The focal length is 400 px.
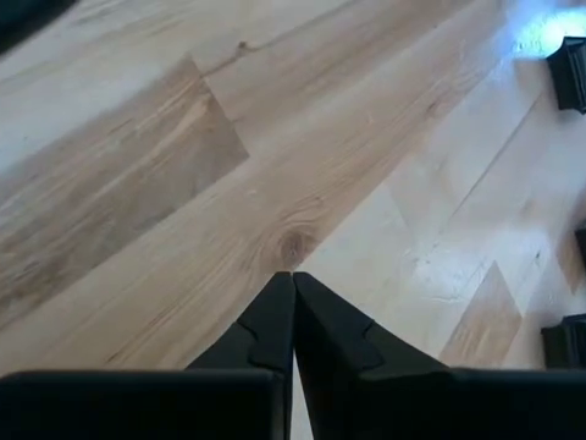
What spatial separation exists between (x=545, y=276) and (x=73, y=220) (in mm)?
297

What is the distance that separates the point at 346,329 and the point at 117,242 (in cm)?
7.1

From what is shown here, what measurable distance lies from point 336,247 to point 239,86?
7.3 cm

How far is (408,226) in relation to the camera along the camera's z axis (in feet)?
0.64

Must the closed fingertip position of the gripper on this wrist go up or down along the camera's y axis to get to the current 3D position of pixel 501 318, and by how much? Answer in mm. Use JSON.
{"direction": "down", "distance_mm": 37}

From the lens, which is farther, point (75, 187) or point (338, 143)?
point (338, 143)

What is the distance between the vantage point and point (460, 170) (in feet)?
0.76

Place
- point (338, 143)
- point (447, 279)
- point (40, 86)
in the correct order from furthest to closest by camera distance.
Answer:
point (447, 279)
point (338, 143)
point (40, 86)

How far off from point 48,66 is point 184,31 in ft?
0.15

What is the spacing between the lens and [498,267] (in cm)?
24.6

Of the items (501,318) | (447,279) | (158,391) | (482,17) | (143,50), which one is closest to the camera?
(158,391)

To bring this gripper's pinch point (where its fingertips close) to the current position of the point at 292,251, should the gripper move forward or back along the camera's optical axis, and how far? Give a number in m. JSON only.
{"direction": "forward", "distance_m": 0.039}

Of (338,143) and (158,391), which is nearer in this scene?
(158,391)

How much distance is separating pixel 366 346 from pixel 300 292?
2.7 cm

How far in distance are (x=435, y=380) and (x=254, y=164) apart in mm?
114

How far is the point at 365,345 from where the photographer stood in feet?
0.22

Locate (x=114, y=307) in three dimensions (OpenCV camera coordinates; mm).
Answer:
(-50, 24, 106)

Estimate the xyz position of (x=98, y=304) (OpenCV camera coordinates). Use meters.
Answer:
(-0.054, 0.023, 0.104)

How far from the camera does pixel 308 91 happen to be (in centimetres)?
16.5

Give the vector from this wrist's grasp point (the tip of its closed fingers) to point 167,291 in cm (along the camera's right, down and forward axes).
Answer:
(-3.8, 0.1, 0.7)

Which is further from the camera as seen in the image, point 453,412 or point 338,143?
point 338,143

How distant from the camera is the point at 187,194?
125mm

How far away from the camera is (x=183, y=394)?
3.4 cm

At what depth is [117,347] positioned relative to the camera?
0.11 m

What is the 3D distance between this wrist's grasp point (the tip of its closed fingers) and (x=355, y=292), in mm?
64

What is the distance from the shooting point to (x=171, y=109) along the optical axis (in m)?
0.12

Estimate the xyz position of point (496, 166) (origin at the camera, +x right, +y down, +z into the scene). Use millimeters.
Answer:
(127, -33, 260)
